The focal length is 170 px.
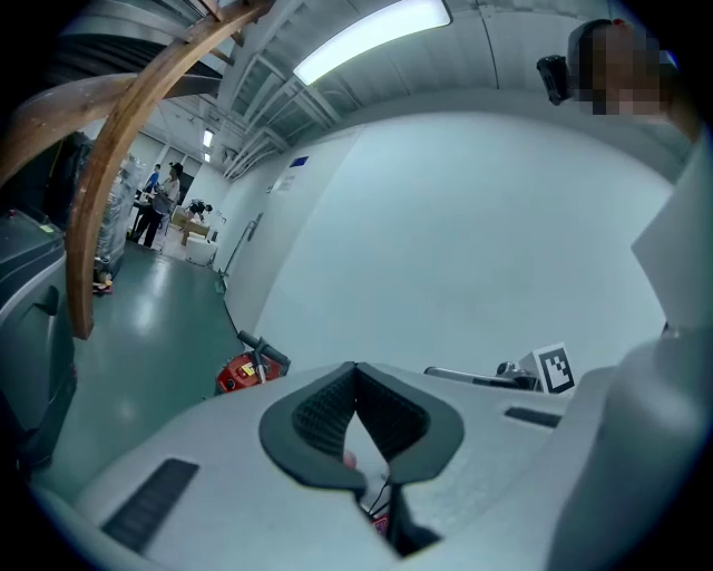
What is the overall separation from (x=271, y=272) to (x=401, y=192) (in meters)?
1.07

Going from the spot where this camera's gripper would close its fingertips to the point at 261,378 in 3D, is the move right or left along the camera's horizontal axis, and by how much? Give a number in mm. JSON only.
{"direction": "left", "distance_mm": 419}

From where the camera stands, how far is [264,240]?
1444mm

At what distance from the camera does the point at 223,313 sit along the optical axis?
1.55 m

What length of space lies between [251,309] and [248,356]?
2.346ft

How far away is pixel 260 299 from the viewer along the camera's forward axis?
1.23 m

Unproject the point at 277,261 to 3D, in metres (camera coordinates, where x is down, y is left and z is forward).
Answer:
(-0.168, 0.600, 1.206)

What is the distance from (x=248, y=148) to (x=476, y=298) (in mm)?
4256

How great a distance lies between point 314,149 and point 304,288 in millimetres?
1478

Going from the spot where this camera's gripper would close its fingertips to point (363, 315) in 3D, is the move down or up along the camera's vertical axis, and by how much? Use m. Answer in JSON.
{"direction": "down", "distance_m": 0.083}

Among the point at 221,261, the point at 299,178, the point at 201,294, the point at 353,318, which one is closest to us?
the point at 353,318

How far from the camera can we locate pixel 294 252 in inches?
43.85

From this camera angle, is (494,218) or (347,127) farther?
(347,127)

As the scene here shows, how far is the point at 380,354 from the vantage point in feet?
2.08

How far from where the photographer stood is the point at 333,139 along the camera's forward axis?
1.30m

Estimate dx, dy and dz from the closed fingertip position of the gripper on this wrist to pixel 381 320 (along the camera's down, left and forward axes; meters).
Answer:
(0.097, -0.092, 0.557)

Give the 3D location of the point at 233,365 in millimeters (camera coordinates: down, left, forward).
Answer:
(373, 563, 623)

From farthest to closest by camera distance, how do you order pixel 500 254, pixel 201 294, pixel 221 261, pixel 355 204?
1. pixel 221 261
2. pixel 201 294
3. pixel 355 204
4. pixel 500 254

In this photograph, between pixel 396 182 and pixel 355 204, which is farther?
pixel 355 204

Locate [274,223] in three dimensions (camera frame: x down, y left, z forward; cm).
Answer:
(-55.1, 75.4, 140.9)

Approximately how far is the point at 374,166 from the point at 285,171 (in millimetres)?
1326

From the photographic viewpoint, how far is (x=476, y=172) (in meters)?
0.57

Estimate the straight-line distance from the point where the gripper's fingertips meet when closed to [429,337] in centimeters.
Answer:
52.5

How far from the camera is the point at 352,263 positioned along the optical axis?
32.20 inches

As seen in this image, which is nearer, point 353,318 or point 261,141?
point 353,318

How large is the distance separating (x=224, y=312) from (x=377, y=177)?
1979mm

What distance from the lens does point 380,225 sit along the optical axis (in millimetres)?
784
